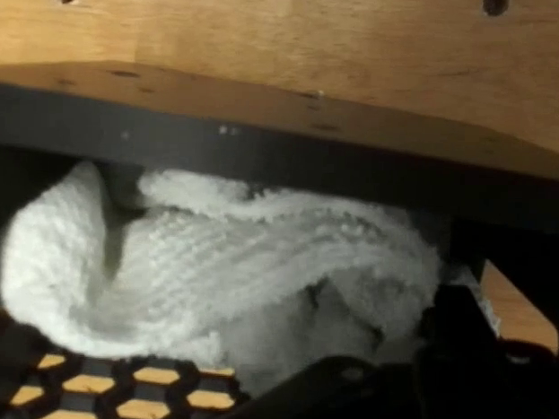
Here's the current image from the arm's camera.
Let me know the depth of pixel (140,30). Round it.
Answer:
The camera is 26 centimetres from pixel (140,30).
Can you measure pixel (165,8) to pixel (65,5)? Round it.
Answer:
Close to 4 centimetres.
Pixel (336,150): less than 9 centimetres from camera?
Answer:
No.
